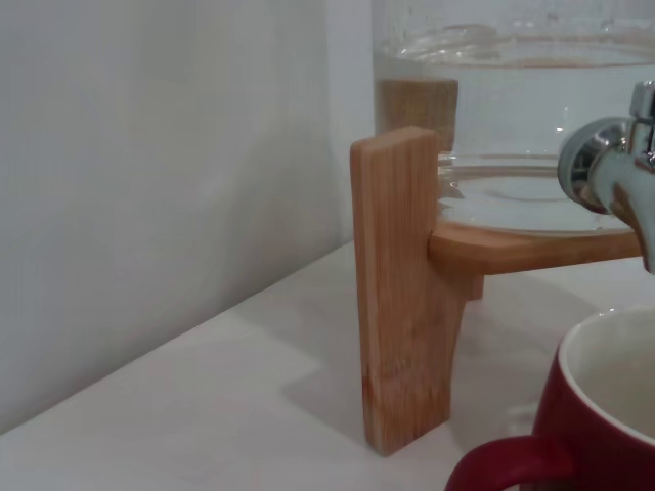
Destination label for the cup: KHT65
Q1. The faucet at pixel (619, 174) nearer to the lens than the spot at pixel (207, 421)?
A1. yes

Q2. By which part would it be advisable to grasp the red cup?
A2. By its handle

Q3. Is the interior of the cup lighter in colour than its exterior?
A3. Yes, the interior of the cup is lighter than its exterior.

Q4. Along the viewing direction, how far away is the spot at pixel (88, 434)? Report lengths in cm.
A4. 30.3

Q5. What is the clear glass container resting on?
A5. A wooden stand

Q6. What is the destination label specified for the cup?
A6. KHT65

